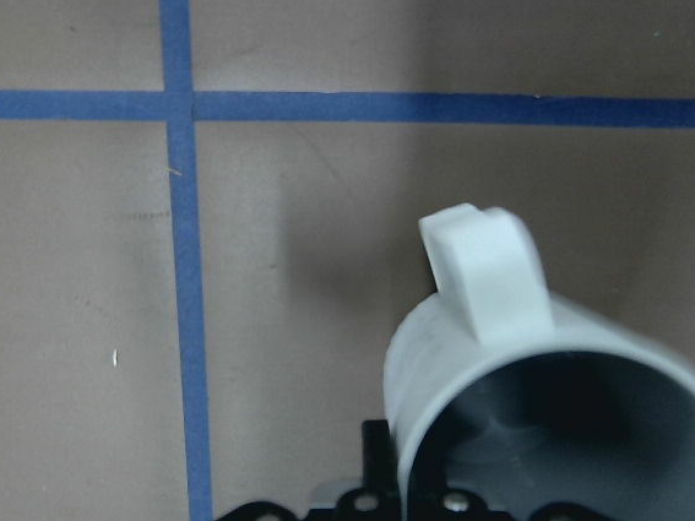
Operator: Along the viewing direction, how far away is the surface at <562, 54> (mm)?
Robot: 197
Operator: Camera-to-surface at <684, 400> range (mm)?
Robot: 161
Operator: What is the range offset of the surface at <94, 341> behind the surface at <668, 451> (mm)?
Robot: 60
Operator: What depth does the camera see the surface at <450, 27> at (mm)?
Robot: 195
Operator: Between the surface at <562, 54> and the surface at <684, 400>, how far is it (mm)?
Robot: 118
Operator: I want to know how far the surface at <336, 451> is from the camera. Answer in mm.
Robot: 234
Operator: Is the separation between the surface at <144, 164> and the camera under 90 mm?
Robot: No
